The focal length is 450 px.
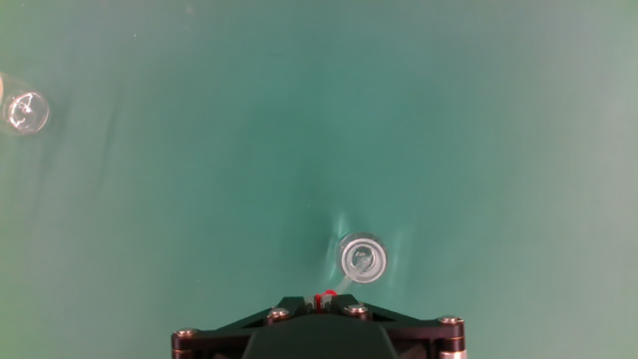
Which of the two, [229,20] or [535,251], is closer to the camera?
[535,251]

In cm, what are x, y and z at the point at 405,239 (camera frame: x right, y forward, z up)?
(8.1, 44.3, -5.3)

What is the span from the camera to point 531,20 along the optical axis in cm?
45.5

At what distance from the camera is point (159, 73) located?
1.538 ft

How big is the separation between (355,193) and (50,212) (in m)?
0.312

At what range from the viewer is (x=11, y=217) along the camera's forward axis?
463mm

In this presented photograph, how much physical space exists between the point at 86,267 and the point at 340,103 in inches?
12.02

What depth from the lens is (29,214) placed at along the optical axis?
1.517 ft

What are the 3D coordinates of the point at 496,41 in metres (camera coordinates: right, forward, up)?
(0.175, 0.455, 0.145)

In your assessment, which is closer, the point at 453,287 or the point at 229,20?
the point at 453,287

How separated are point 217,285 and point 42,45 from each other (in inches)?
12.42

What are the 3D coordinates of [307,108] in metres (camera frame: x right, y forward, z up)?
(-0.016, 0.458, 0.079)

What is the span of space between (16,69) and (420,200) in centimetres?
44.4

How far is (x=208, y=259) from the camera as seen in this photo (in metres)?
0.450

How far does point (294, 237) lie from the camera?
44.8 cm

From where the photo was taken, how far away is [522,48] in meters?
0.453

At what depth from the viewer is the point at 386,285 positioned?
440 millimetres

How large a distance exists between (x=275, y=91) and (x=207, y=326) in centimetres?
24.5

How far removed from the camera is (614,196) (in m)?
0.437

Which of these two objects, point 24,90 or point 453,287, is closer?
point 453,287

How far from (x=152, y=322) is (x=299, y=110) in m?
0.258
